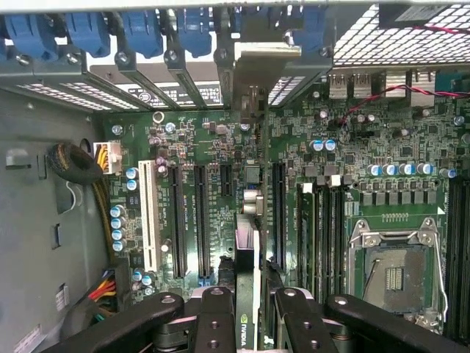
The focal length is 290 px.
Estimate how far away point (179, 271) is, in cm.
23.3
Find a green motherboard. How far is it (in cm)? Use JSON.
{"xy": [345, 169], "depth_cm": 23.0}
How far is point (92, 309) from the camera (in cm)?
18.7
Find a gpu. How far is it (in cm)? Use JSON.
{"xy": [244, 251], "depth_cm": 13.0}
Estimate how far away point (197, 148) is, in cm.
22.8
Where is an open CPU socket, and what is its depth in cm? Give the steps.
Position in the image: (393, 276)
Edges: (349, 276), (441, 272)
Size in pixels = sqrt((441 - 349)^2 + (276 - 272)^2) = 92 px
Physical size: about 7.5 cm
Depth = focal length * physical size / size in pixels = 290 * 7.5 / 92 = 23.6 cm
